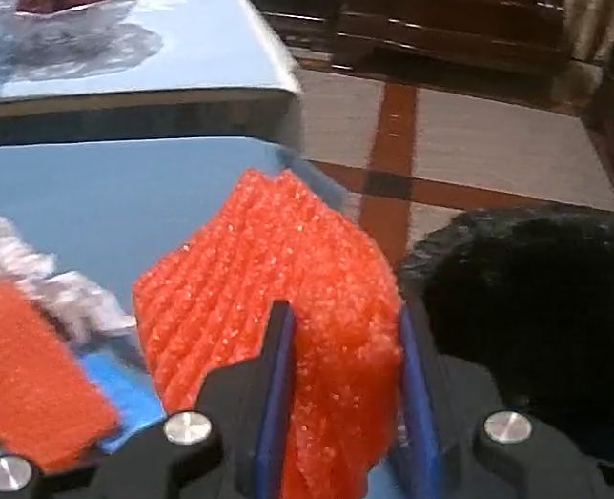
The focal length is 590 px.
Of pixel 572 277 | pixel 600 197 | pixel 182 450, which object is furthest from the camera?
pixel 600 197

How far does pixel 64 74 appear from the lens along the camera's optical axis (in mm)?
659

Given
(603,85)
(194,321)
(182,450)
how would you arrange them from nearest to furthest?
(182,450) → (194,321) → (603,85)

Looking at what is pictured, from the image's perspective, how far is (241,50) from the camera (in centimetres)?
76.9

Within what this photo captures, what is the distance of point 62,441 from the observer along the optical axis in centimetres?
27.6

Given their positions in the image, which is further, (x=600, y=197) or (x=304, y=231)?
(x=600, y=197)

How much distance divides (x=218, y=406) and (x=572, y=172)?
5.664 ft

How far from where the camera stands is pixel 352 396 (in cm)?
12.1

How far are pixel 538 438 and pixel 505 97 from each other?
2119 millimetres

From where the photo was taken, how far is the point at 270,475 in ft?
0.260

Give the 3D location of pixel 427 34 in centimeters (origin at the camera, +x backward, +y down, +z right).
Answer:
(-190.8, -74.1, 41.6)

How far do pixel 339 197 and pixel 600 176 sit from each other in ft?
4.144

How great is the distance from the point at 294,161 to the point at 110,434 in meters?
0.372

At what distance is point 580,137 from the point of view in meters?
1.802

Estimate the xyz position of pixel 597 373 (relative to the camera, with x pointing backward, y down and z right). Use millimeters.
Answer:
(-487, 121, 264)

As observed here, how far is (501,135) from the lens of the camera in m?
1.761

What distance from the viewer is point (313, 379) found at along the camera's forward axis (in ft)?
0.402

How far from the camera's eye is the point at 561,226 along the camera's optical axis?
44.8 centimetres

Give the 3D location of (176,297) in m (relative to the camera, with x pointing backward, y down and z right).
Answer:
(-0.156, 0.013, -0.035)

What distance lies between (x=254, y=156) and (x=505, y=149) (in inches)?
52.20

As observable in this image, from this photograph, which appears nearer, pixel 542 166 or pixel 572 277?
pixel 572 277

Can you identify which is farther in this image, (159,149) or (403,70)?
(403,70)

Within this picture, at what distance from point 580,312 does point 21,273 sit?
1.463 feet
